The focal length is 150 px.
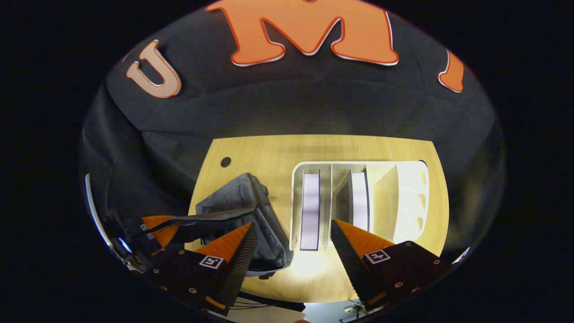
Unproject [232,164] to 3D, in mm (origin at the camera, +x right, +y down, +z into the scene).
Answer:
(-240, -1, 588)

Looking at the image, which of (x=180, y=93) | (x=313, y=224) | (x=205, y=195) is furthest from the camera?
(x=205, y=195)

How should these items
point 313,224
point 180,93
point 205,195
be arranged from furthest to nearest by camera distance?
1. point 205,195
2. point 180,93
3. point 313,224

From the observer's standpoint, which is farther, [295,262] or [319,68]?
[295,262]

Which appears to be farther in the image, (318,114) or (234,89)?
(318,114)

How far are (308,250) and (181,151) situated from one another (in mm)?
1062

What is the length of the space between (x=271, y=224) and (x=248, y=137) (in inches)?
17.89

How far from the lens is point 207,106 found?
1.299 ft

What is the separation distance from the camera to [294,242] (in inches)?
12.60

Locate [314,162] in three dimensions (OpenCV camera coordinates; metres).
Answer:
(0.057, -0.006, 0.310)

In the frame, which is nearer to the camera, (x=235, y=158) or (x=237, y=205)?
(x=237, y=205)

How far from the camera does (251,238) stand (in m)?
0.119

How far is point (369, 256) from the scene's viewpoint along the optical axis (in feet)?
0.203

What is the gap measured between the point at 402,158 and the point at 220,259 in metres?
0.643

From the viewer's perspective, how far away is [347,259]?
8.1 centimetres

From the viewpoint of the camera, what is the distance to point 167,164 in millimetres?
773

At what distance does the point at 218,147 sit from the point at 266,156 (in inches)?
11.40

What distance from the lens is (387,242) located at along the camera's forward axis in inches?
2.99

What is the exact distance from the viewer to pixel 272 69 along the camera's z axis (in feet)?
0.819

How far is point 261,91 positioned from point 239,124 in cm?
23.1

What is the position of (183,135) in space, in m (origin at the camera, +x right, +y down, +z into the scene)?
(-0.584, -0.188, 0.624)

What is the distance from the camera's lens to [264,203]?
1.455 ft

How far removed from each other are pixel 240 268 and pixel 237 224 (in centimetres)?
40.0
